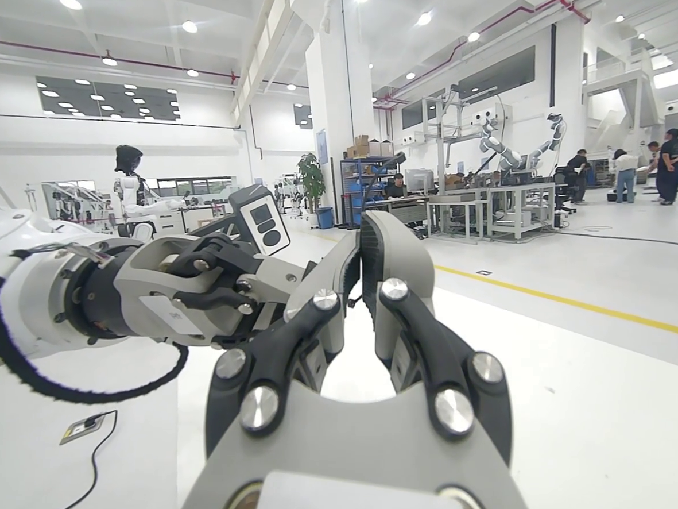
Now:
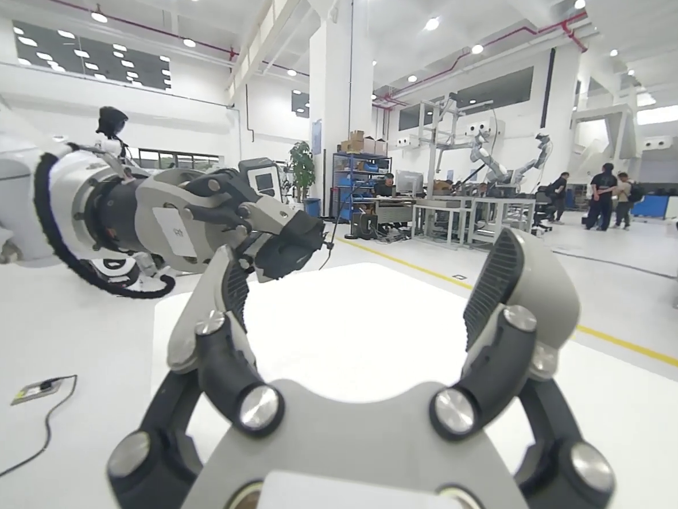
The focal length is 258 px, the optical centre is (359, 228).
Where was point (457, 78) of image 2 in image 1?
[456, 69]
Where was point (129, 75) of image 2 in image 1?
[141, 111]
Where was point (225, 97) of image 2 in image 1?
[231, 119]
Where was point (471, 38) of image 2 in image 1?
[466, 27]
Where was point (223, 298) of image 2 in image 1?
moved
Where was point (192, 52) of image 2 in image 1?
[196, 81]
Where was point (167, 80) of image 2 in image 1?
[176, 111]
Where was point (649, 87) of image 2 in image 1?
[663, 48]
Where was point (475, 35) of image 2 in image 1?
[469, 23]
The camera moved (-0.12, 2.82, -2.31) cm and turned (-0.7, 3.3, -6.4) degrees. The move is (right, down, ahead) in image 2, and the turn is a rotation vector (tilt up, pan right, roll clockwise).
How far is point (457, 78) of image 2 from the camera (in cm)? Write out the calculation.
Same point in image 1: (456, 69)
Lens distortion: small
Corrected for the turn = (456, 69) rotated by (0.7, -3.3, 6.4) degrees = (457, 79)
Shift in y = 79 - 78 = 1 px, too small to triangulate
Depth by eye ≈ 650.3 cm
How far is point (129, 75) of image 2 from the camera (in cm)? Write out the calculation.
Same point in image 1: (141, 111)
Lens distortion: small
Corrected for the turn = (141, 111) rotated by (0.7, -3.3, 6.4) degrees = (128, 75)
Shift in x = 128 - 129 = -1 px, too small to triangulate
Depth by eye ≈ 576.8 cm
